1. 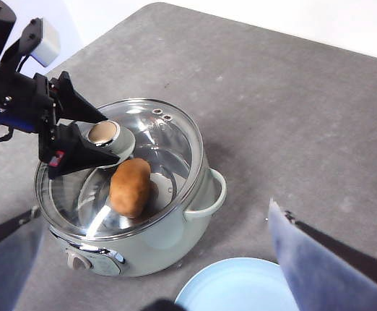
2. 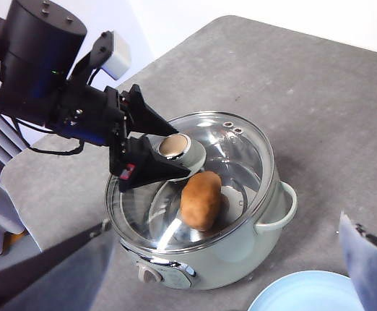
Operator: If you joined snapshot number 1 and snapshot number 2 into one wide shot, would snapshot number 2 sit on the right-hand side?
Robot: no
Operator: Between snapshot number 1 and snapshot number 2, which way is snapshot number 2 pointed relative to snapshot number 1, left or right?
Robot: left
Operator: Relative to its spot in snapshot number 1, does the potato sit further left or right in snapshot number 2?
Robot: right
